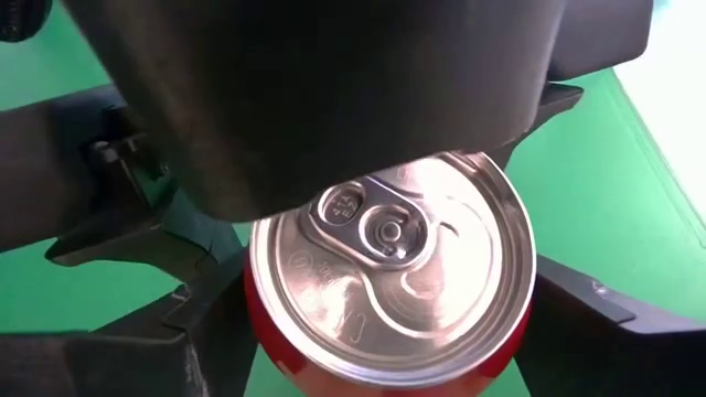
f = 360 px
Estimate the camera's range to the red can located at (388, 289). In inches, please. From the lens, the red can located at (388, 289) is about 3.1 inches away.
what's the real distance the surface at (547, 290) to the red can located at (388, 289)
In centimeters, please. The 3D distance between the surface at (547, 290) and the red can located at (388, 289) comes to 3.4 centimeters.
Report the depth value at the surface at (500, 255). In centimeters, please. From where the picture was taken, the surface at (500, 255) is about 8.1 centimeters away.
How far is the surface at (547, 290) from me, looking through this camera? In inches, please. Along the camera's viewing axis, the surface at (547, 290) is 3.0 inches out.
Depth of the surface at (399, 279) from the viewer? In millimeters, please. From where the picture was taken, the surface at (399, 279) is about 78 millimeters away.
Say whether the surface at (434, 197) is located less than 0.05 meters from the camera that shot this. no
